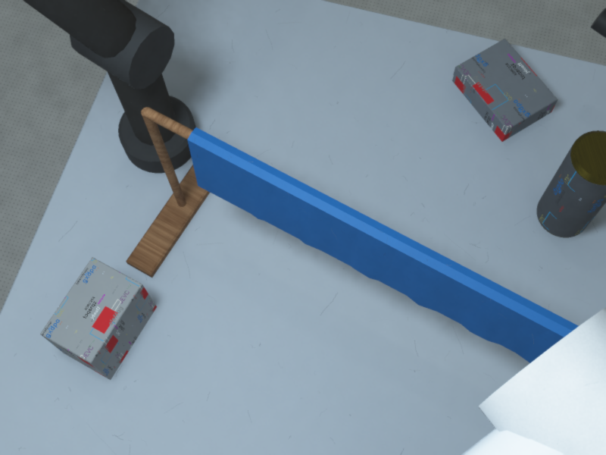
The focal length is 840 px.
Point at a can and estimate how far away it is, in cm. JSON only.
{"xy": [576, 188], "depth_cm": 74.4}
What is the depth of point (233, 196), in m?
0.713
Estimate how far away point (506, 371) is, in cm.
79.2
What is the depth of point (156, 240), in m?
0.837
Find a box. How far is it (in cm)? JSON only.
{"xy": [504, 89], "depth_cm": 87.4}
